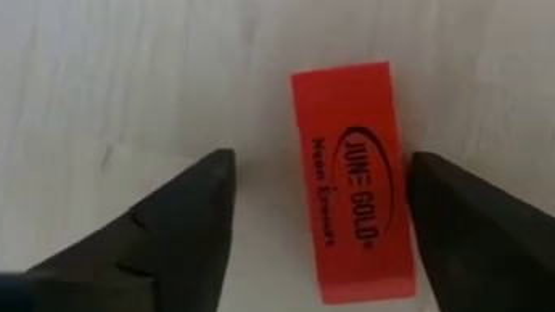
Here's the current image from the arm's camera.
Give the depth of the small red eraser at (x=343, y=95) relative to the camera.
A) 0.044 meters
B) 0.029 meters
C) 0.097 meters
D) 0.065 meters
C) 0.097 meters
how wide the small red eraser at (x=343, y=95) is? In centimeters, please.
1.8 centimeters.
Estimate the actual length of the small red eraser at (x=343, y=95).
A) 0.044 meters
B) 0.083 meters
A) 0.044 meters
